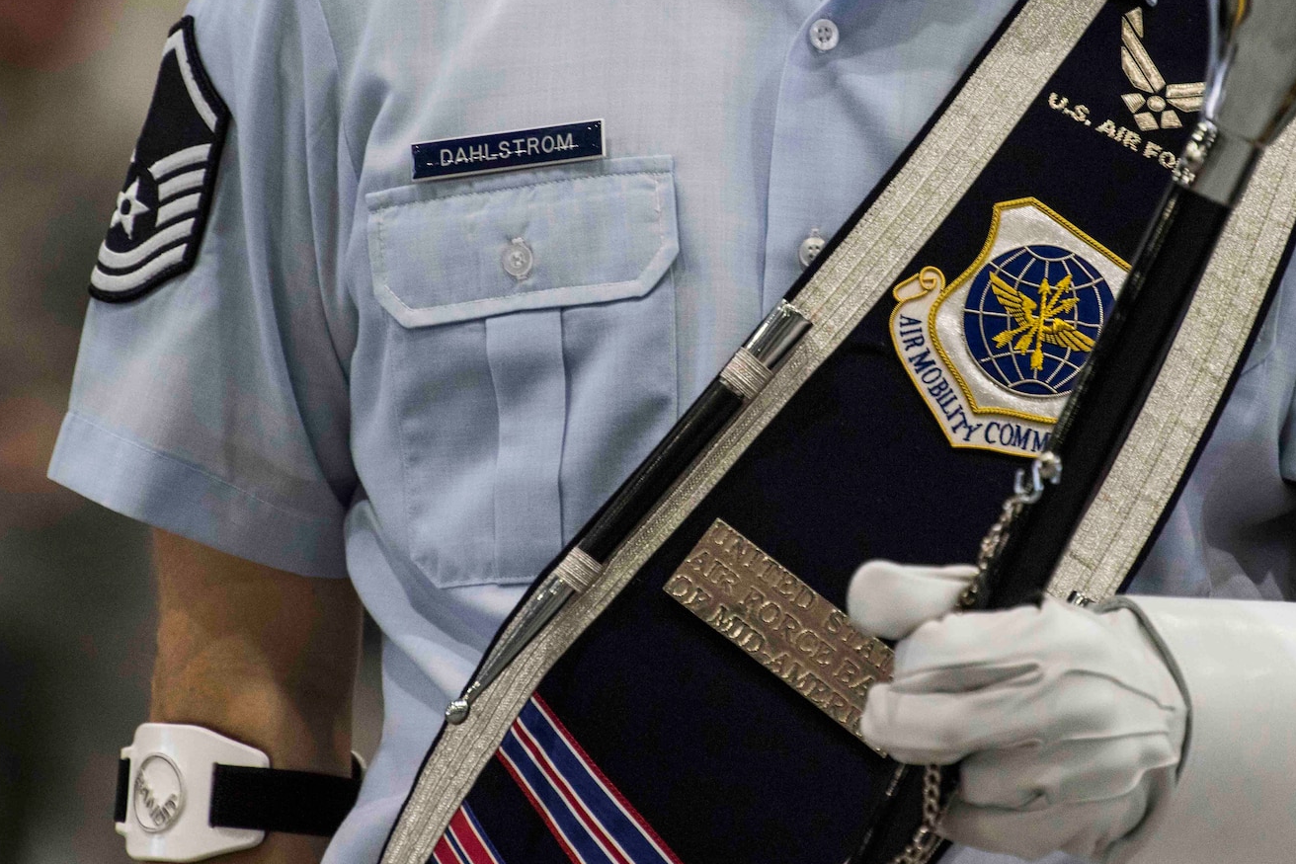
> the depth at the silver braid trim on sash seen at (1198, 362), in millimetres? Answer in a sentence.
The silver braid trim on sash seen at (1198, 362) sits 1324 millimetres from the camera.
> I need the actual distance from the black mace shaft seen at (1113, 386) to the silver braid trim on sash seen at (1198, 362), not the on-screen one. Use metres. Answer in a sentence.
In the real scene, the black mace shaft seen at (1113, 386) and the silver braid trim on sash seen at (1198, 362) are separated by 0.215 metres, point to point.
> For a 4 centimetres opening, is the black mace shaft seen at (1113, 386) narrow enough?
Yes.
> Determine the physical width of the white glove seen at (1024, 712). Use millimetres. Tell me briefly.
The white glove seen at (1024, 712) measures 100 millimetres across.
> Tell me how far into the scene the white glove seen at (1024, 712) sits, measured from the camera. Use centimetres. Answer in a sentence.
The distance from the camera to the white glove seen at (1024, 712) is 108.8 centimetres.
